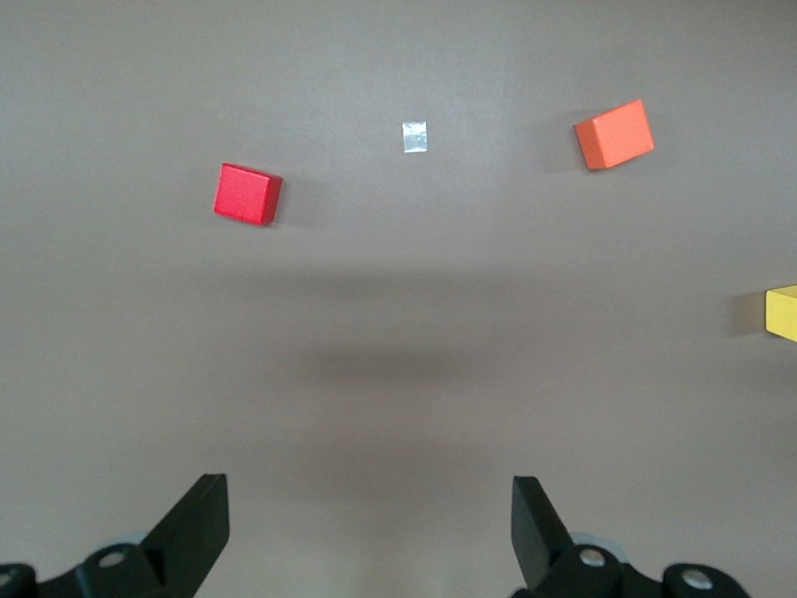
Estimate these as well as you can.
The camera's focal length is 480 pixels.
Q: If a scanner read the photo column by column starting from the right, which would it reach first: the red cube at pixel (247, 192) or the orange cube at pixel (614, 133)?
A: The orange cube.
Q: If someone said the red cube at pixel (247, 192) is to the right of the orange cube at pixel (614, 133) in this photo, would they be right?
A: No.
